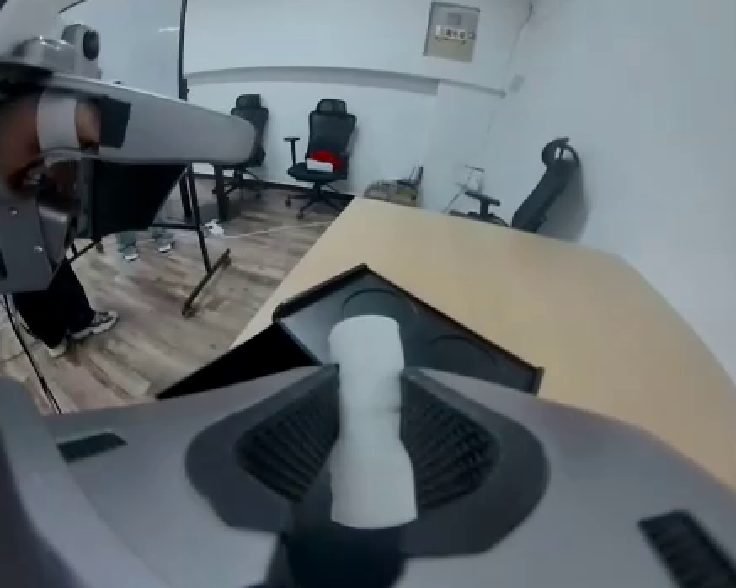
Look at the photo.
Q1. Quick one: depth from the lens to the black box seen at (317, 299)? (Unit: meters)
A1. about 0.285 m

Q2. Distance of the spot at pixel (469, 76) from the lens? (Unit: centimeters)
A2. about 182.0 cm

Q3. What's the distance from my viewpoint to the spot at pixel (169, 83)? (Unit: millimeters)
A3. about 790 mm

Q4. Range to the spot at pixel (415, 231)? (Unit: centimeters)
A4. about 63.6 cm

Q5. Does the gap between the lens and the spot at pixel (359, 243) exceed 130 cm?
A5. no

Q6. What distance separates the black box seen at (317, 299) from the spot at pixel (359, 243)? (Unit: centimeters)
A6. about 29.9 cm

